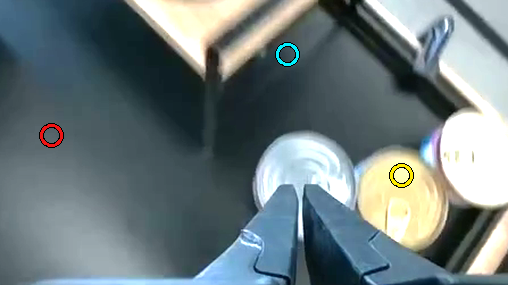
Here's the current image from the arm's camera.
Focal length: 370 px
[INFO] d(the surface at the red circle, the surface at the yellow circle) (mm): 307
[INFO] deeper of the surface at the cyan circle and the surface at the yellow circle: surface at the cyan circle
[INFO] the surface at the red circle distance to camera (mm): 322
